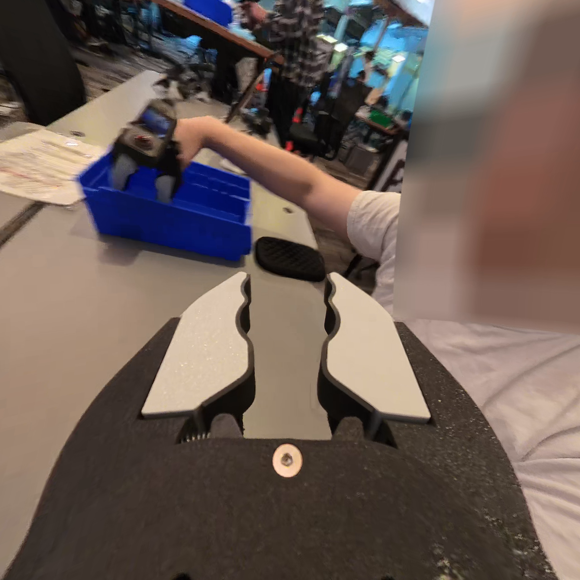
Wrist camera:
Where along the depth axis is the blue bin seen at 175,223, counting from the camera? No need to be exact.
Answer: Roughly 44 cm.
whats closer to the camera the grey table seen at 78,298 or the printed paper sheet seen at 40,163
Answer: Pretty sure it's the grey table.
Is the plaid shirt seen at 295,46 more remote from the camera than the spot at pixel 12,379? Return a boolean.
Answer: True
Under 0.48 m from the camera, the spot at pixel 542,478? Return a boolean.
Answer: True
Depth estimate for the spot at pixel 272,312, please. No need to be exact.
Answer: About 47 cm from the camera.
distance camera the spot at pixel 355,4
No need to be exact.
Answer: About 482 cm.
